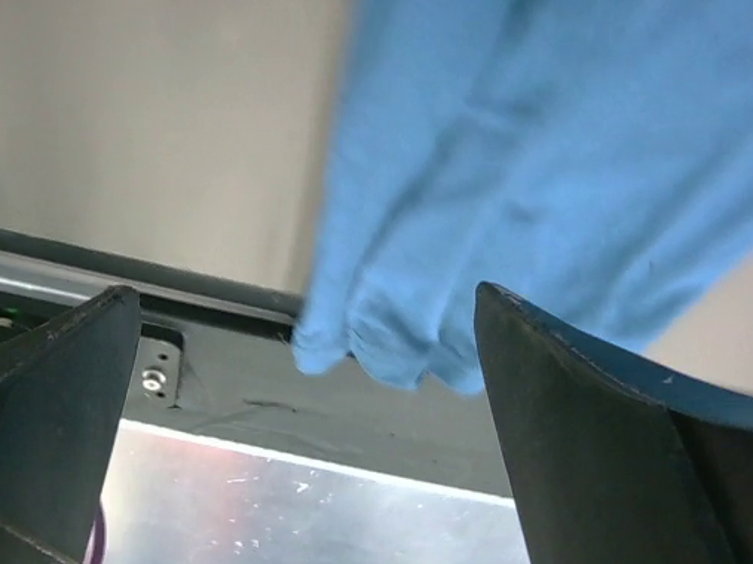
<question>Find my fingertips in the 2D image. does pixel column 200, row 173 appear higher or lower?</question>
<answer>Higher</answer>
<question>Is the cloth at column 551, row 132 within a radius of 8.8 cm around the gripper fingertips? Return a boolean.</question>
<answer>False</answer>
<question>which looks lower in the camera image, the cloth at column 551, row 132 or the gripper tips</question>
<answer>The gripper tips</answer>
